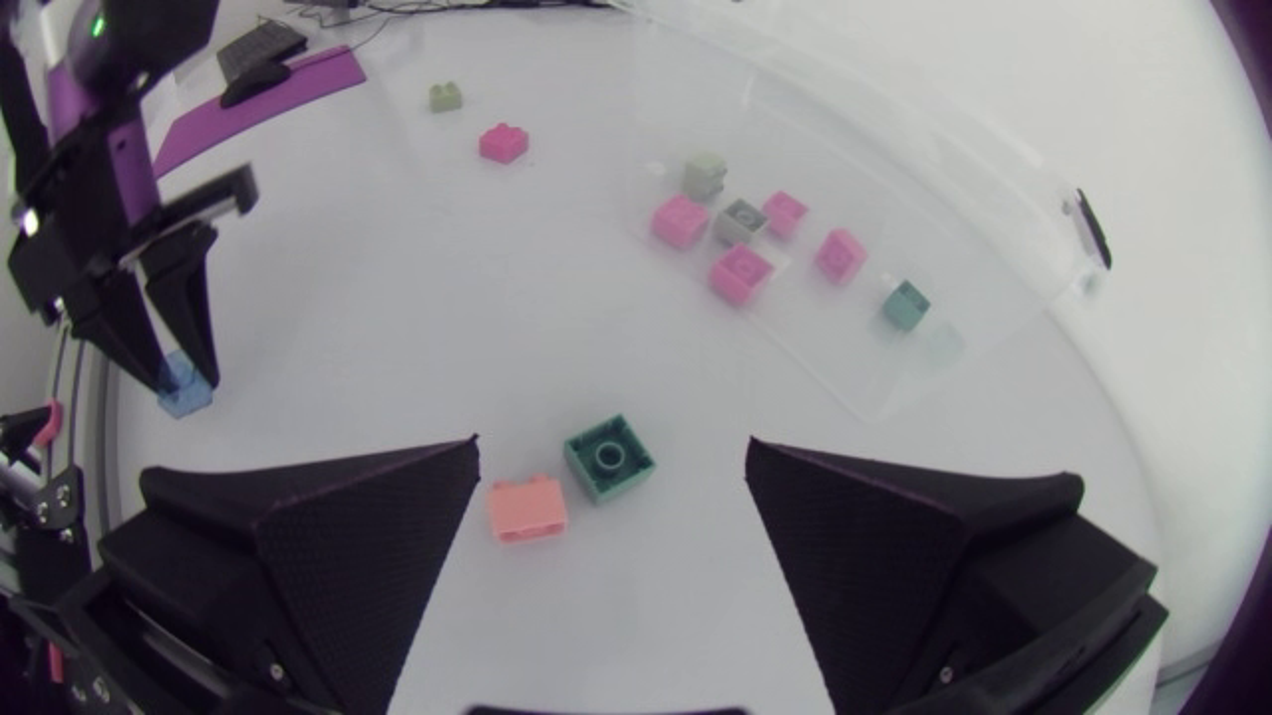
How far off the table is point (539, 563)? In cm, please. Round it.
0 centimeters

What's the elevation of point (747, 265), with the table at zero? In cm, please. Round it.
2 centimeters

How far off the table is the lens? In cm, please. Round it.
22 centimeters

